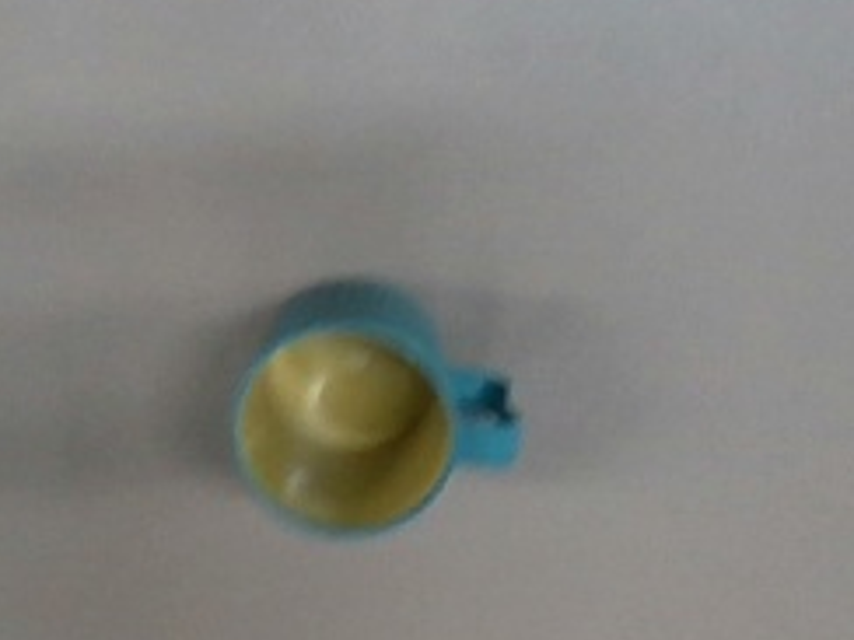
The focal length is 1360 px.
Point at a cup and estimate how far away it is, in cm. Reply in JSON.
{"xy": [355, 417], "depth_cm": 57.3}
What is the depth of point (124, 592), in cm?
60.9
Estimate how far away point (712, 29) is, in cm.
52.6
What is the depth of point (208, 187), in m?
0.547
